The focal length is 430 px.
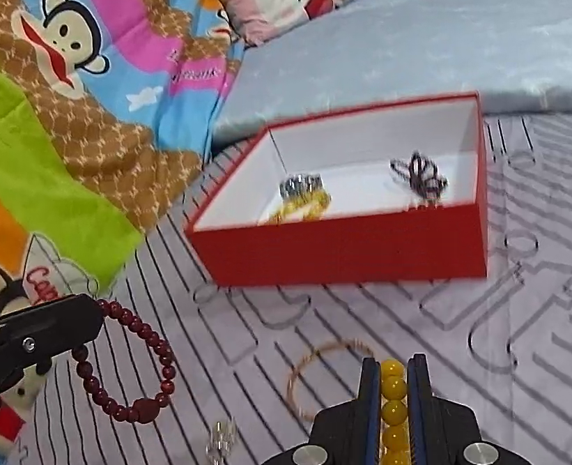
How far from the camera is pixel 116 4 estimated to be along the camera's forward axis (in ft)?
2.232

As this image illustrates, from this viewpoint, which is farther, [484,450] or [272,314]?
[272,314]

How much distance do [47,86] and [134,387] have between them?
0.438 metres

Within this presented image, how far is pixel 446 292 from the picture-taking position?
276mm

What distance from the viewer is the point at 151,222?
1.969 feet

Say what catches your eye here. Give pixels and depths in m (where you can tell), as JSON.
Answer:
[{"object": "silver brooch", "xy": [222, 443], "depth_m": 0.257}, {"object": "gold bangle", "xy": [323, 376]}, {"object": "yellow bead bracelet", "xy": [394, 446]}]

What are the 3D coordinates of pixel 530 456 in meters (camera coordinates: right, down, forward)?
(0.118, 0.114, 0.171)

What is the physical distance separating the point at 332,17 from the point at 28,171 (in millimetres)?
837

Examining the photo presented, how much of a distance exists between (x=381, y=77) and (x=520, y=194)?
298 mm

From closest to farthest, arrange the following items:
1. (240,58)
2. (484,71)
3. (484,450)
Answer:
1. (484,450)
2. (484,71)
3. (240,58)

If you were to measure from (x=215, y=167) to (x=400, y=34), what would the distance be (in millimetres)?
412

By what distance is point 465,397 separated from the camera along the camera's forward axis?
8.43 inches

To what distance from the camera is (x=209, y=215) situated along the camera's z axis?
0.376 metres

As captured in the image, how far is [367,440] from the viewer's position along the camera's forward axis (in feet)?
0.254

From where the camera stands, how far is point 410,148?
422 mm

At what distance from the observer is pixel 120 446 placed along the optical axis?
28.5 cm

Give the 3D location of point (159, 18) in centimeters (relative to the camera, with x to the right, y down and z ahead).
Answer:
(-28.6, -44.0, 80.3)

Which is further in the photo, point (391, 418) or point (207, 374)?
point (207, 374)
